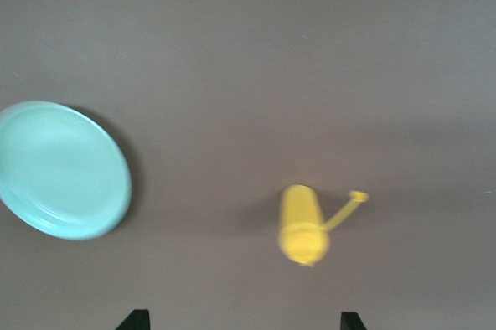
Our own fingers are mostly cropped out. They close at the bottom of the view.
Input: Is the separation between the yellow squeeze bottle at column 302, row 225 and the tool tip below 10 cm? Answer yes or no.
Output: no
